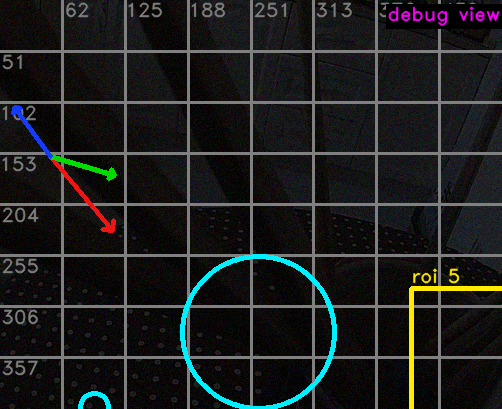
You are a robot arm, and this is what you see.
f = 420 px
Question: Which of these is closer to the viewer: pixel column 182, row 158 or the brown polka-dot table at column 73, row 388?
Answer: the brown polka-dot table at column 73, row 388

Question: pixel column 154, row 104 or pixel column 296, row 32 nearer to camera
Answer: pixel column 296, row 32

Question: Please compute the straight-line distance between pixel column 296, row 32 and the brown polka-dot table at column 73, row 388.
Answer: 156.9 cm

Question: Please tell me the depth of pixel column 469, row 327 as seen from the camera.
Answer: 10.7 cm

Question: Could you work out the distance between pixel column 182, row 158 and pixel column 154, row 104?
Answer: 29.0 cm

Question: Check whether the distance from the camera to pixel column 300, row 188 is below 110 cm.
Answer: no

